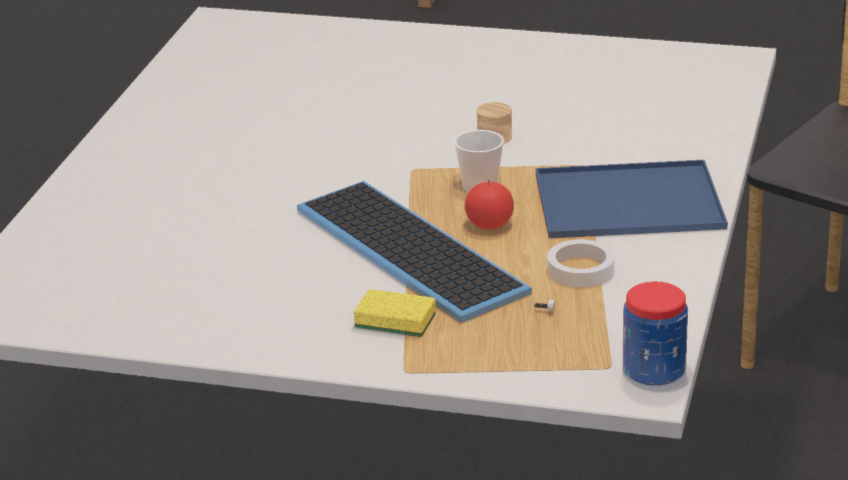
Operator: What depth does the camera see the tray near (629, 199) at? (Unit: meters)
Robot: 3.25 m
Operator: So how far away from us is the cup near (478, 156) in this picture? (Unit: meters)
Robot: 3.25 m
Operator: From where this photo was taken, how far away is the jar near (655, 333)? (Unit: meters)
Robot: 2.75 m
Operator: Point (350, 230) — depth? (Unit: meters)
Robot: 3.17 m
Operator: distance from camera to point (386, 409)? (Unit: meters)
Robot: 4.23 m
